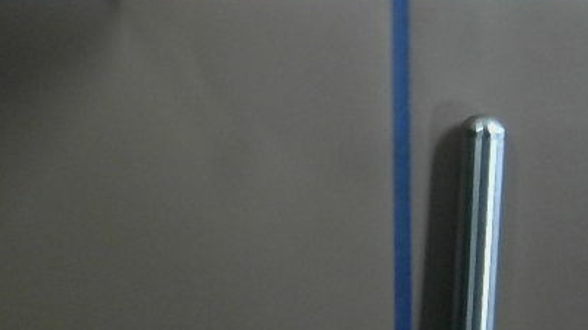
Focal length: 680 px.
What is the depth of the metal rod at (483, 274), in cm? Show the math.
Physical size: about 2.0 cm
Opposite edges: (459, 273), (497, 275)
Size in the image = sqrt((497 - 459)^2 + (275 - 273)^2) = 38 px
Distance = focal length * physical size / size in the image = 680 * 2.0 / 38 = 35.8 cm
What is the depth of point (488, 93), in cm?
37.2
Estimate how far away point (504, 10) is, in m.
0.370
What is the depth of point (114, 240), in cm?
37.2
